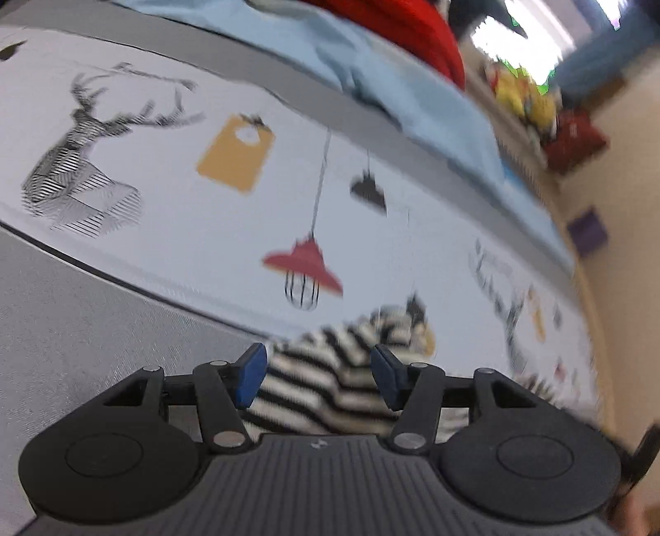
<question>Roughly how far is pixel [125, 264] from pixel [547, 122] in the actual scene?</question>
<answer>160 centimeters</answer>
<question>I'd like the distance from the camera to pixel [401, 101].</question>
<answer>52 centimeters</answer>
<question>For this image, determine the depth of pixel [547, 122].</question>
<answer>101 centimeters</answer>
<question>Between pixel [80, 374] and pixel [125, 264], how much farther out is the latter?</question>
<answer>5 centimeters</answer>
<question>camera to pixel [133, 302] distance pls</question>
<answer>18 centimeters</answer>
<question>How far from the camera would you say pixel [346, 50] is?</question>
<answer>46 centimeters</answer>
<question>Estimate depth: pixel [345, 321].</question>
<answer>27 centimeters</answer>
